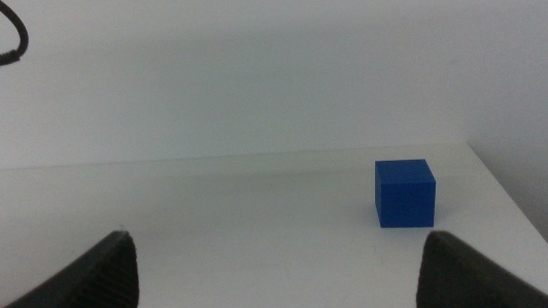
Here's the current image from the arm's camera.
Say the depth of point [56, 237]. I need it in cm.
49.9 cm
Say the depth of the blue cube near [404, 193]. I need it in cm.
45.3 cm
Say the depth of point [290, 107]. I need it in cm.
63.7 cm
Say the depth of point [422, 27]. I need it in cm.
58.4 cm
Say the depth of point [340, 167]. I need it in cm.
60.3 cm
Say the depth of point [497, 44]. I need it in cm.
58.8 cm
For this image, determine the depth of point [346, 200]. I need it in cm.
52.9 cm
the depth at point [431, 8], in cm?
57.5 cm
